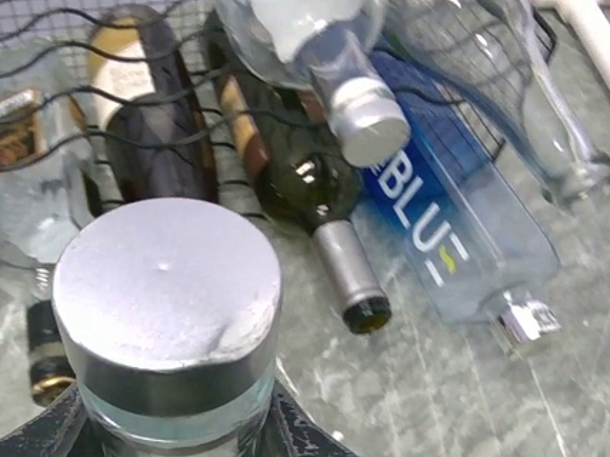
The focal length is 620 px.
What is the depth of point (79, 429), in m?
0.102
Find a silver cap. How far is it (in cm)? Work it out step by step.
Position in the image: (169, 284)
Opposite edges: (55, 307), (279, 307)
Apparent size = 279 - 55 = 224 px
True size: about 3.1 cm
Distance = focal length * true size / apparent size = 620 * 3.1 / 224 = 8.6 cm
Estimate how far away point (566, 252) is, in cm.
46.0
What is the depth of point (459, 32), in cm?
33.8
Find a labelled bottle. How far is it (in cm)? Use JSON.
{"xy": [303, 177], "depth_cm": 39.7}
